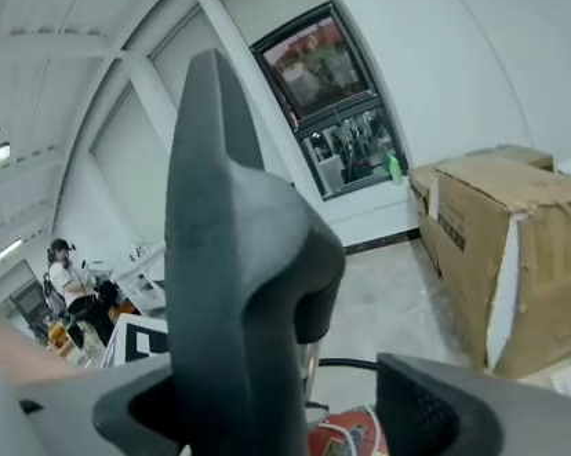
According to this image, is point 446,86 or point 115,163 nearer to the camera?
point 446,86

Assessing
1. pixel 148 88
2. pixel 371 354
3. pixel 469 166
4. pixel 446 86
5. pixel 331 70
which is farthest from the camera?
pixel 148 88

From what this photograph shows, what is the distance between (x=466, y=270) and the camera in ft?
1.579

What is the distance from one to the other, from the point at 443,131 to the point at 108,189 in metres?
3.782

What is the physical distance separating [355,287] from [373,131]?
119.8 cm

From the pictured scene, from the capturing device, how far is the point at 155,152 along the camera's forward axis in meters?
1.985

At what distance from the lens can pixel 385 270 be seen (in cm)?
130.2

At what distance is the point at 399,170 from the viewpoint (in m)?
1.369

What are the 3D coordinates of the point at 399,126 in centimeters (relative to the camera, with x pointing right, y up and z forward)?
(75.5, 69.9, 124.1)

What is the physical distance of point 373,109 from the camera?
1437 mm

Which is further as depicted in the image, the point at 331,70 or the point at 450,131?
the point at 331,70

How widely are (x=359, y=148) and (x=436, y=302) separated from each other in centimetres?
126.6

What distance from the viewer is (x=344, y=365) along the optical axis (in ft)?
2.715

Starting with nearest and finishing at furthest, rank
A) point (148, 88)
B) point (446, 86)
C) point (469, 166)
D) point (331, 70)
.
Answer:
1. point (469, 166)
2. point (446, 86)
3. point (331, 70)
4. point (148, 88)

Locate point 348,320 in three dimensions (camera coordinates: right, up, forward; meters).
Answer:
(0.357, -0.520, 1.078)

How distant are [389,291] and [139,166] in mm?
2768

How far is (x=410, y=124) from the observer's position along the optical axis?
1142 mm

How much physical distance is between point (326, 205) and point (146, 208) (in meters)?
2.190

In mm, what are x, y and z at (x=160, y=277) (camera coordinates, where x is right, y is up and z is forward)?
(-1027, -390, 1527)

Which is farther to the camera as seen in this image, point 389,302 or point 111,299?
point 111,299

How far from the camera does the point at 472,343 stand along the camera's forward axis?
1.723ft

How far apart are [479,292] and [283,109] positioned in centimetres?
173.0

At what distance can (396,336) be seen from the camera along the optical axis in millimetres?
842
